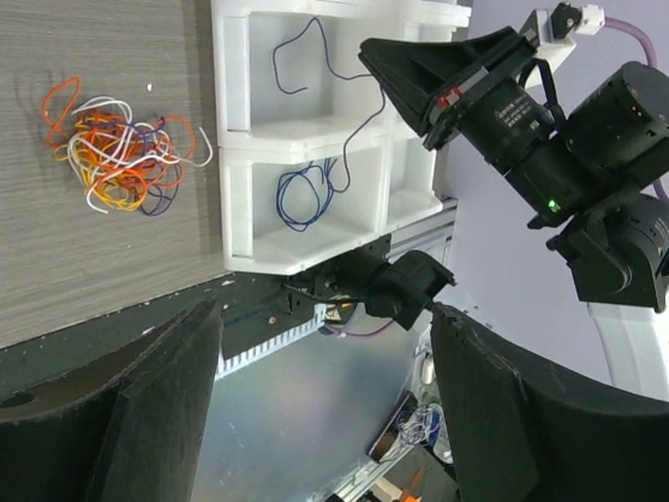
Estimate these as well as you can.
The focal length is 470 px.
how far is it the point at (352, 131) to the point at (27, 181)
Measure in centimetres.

27.9 cm

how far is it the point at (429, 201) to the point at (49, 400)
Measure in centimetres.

62.1 cm

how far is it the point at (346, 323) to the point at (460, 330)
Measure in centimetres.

59.7 cm

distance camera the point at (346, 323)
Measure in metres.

0.706 m

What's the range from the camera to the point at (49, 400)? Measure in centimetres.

7.2 cm

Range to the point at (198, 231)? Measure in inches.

18.1 in

